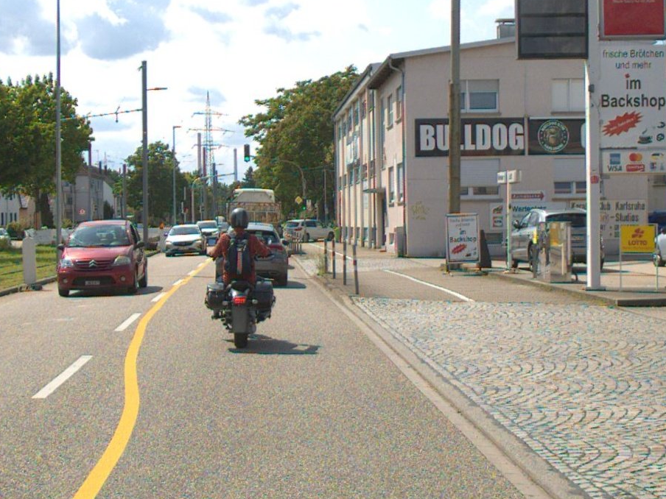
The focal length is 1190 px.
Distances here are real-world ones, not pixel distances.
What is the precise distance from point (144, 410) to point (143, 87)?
57492 mm

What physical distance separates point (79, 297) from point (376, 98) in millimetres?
33727

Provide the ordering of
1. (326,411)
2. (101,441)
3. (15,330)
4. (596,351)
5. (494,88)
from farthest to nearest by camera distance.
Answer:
(494,88), (15,330), (596,351), (326,411), (101,441)

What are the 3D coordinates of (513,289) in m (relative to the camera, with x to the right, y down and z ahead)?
(3.57, 0.76, 23.74)

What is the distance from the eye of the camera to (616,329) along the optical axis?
15.7 m

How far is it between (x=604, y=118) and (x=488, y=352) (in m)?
10.1

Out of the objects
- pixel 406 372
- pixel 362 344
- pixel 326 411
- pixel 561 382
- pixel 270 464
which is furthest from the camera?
pixel 362 344

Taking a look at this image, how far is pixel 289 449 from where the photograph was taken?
8.08 metres

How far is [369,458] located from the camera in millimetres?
7830

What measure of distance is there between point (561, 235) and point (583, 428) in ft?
65.8

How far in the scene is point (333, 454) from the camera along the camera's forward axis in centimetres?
797

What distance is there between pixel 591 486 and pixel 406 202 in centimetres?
3970

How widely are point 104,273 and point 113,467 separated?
1737 cm

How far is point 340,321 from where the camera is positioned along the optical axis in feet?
60.1

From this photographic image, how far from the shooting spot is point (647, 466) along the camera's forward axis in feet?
24.2

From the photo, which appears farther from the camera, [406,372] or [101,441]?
[406,372]

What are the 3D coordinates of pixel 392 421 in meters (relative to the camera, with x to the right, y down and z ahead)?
(0.46, 1.27, 9.30)

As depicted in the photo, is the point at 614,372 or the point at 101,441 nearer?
the point at 101,441

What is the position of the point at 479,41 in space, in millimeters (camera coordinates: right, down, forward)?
(5654, -7664, 46081)

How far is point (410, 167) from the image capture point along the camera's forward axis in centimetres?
4621

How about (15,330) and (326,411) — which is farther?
(15,330)

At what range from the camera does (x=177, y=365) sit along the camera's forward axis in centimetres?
1264

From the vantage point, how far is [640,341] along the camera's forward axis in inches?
557
